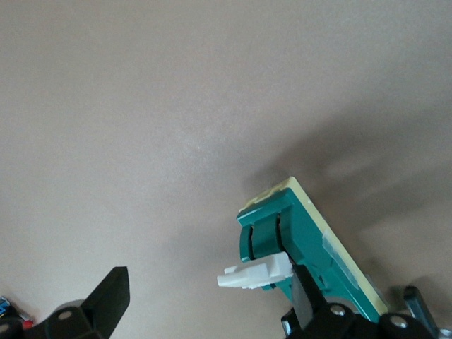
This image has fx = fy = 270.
Estimate the camera's range to the lever. A rough figure will do. Tell me briefly.
Maybe 15 cm.
Would the lever go between two walls 4 cm apart?
yes
Guess how far the switch is from the lens. A rough figure will do. Tell me briefly.
Approximately 17 cm.
